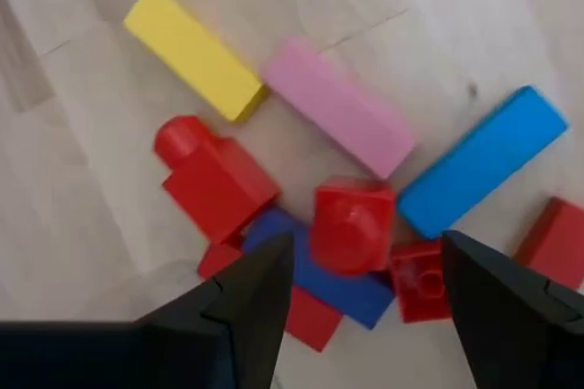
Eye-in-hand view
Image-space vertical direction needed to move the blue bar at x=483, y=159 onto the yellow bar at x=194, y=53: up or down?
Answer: up
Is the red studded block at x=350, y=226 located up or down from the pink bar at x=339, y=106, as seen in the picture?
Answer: down
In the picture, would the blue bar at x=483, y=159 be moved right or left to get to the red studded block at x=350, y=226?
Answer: left
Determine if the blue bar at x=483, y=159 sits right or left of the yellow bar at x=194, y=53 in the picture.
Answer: right
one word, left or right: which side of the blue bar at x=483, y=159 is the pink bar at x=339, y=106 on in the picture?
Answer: left
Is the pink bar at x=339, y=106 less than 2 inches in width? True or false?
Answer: true
